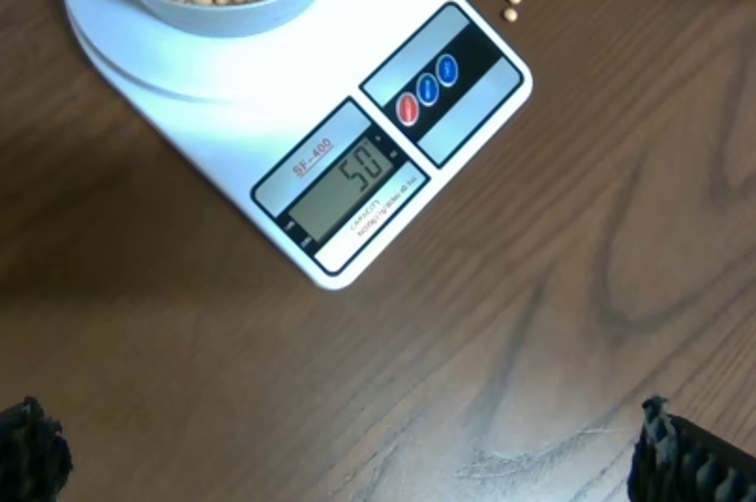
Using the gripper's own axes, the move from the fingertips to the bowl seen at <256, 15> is 37 mm to the left, 44 mm up and 176 mm forward.
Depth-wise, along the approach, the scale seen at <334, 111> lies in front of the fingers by 210 mm.
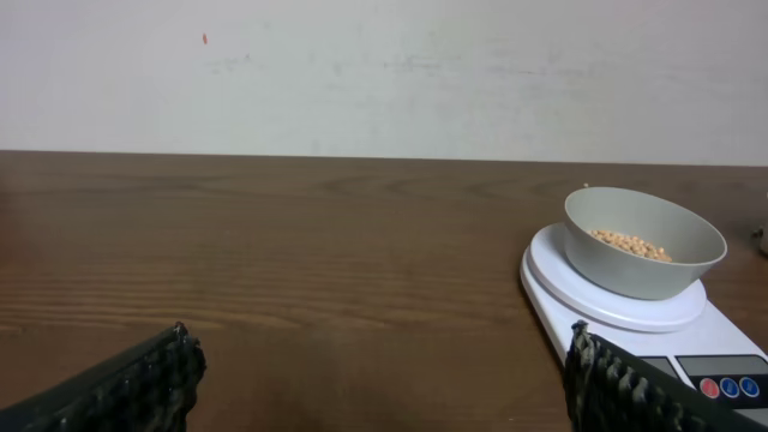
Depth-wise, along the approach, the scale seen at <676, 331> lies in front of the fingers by 158 mm.
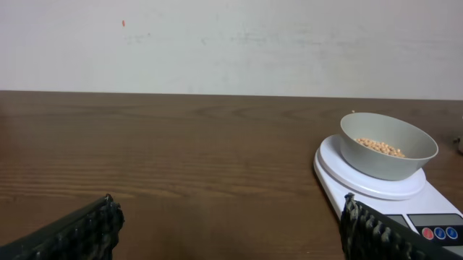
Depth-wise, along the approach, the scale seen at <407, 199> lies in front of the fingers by 157 mm.
